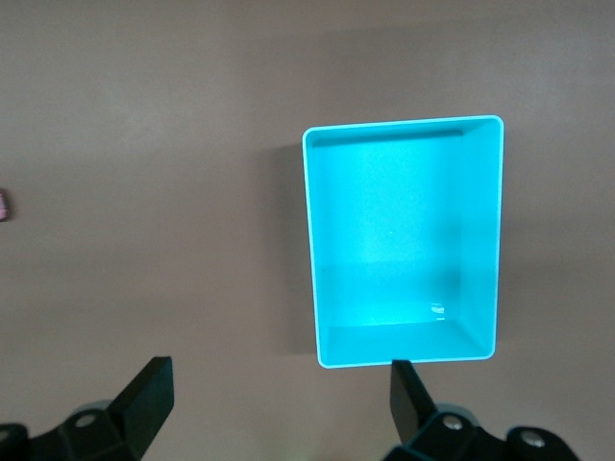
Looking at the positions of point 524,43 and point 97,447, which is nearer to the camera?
point 97,447

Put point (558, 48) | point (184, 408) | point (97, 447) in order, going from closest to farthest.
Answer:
1. point (97, 447)
2. point (558, 48)
3. point (184, 408)

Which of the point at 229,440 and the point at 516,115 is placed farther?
the point at 229,440

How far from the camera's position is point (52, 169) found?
519 mm

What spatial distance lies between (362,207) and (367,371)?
254 mm

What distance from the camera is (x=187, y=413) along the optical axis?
0.59 meters

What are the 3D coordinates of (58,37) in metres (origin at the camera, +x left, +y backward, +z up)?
(0.331, -0.485, 0.256)

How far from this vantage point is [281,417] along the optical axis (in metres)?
0.59

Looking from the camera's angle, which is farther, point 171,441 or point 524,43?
point 171,441

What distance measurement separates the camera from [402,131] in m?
0.47

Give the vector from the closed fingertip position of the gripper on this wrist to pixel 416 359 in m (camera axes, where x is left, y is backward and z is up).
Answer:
(-0.149, -0.318, -0.106)

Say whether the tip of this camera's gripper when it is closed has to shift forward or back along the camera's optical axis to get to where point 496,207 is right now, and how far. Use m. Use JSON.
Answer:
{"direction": "forward", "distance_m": 0.275}

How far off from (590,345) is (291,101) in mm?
566

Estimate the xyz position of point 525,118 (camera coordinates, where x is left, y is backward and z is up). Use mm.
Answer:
(-287, -491, 151)

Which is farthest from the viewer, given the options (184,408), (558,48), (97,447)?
(184,408)

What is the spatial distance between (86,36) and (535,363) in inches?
31.09

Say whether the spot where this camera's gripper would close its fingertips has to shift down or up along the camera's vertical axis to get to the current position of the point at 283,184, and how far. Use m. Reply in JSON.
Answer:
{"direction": "up", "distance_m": 0.125}

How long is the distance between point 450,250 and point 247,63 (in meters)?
0.38

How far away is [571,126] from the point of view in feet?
1.61

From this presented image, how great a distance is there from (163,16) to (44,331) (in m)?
0.50

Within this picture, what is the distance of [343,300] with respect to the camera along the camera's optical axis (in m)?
0.56

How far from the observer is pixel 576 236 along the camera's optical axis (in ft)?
1.71

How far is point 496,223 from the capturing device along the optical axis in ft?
1.45

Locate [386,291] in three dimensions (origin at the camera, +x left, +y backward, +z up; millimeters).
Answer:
(-114, -553, -88)

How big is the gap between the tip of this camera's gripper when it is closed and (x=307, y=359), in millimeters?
430

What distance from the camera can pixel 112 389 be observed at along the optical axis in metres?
0.59

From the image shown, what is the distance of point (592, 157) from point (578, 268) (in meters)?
0.16
